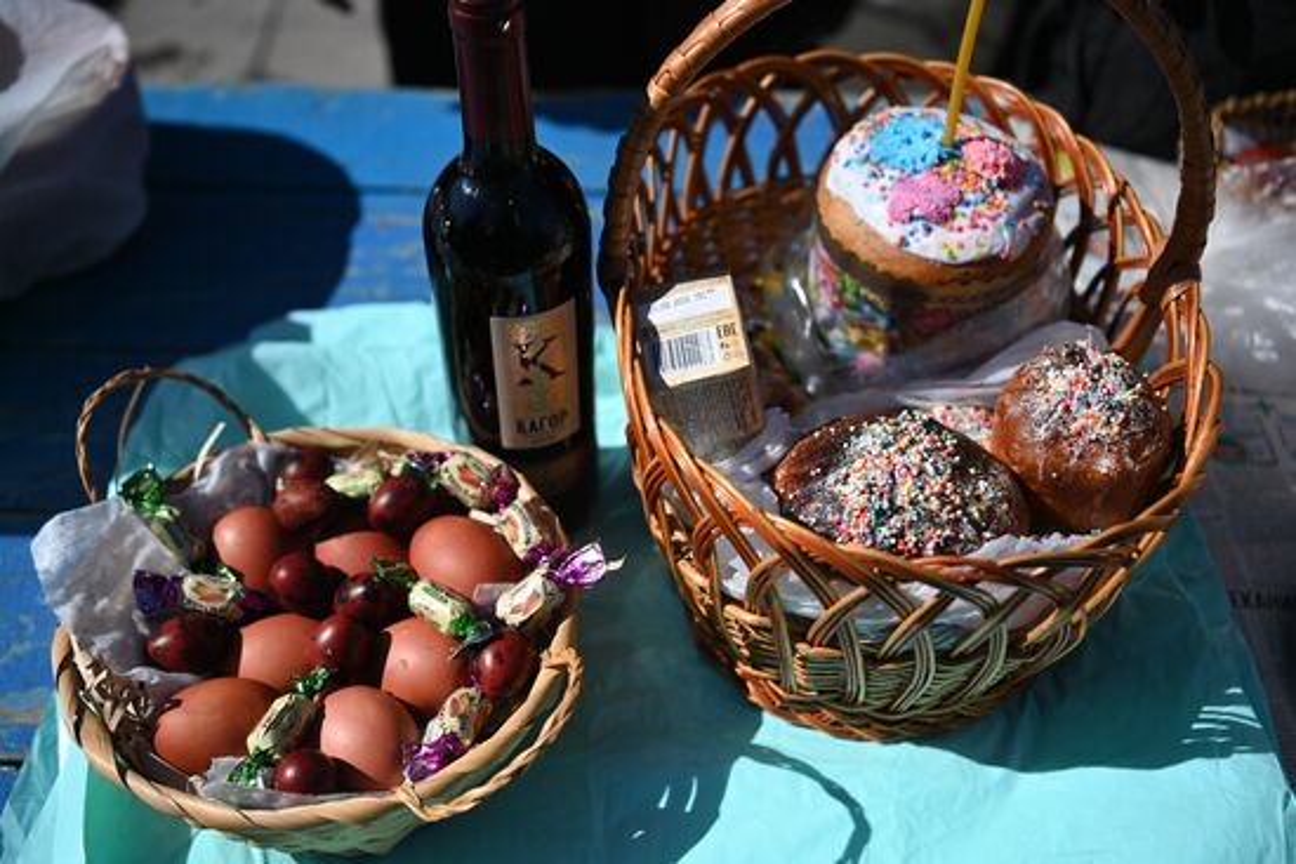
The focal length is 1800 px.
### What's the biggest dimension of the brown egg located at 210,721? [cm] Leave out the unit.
5.4

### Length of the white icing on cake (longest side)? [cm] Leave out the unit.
11.0

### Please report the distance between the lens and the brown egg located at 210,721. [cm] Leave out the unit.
75.1

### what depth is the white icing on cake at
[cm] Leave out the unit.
85.4

